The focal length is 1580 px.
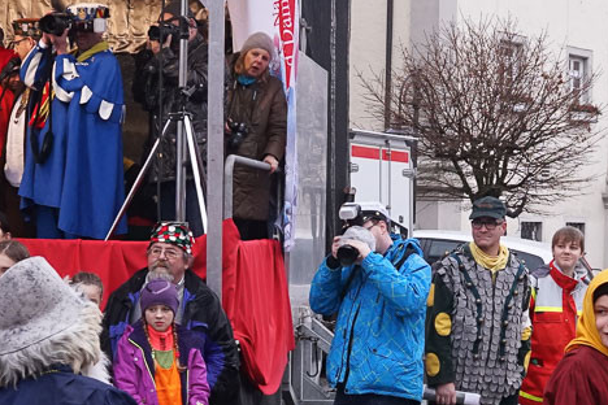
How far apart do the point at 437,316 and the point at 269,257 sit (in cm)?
124

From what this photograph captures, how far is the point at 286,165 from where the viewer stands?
34.5ft

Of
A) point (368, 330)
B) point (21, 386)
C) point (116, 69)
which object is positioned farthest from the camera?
point (116, 69)

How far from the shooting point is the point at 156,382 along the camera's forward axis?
818cm

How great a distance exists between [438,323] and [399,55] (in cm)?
1728

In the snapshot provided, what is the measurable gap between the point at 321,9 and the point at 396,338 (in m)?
4.45

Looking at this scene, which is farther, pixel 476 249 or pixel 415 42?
pixel 415 42

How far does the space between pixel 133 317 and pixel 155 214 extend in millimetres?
3182

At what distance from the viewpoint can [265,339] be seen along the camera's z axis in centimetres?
956

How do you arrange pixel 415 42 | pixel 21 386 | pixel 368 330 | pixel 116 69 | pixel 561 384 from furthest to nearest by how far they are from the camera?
1. pixel 415 42
2. pixel 116 69
3. pixel 368 330
4. pixel 561 384
5. pixel 21 386

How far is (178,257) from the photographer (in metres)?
8.58

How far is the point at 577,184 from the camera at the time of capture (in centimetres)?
2979

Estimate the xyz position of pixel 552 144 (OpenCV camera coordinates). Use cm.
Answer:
(431, -100, 2725)

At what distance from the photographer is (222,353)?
8.65 m

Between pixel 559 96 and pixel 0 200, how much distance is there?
14.4m

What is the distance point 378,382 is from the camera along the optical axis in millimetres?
8948

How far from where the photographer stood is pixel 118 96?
10.6 m

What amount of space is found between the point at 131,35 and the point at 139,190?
7.33ft

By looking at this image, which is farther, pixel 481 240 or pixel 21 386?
pixel 481 240

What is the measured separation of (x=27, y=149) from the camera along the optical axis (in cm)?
1072

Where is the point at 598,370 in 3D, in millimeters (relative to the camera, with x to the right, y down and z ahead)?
(1057, 604, 5607)

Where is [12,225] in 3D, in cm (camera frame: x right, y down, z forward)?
(-223, 18, 1215)

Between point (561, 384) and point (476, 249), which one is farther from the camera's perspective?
point (476, 249)
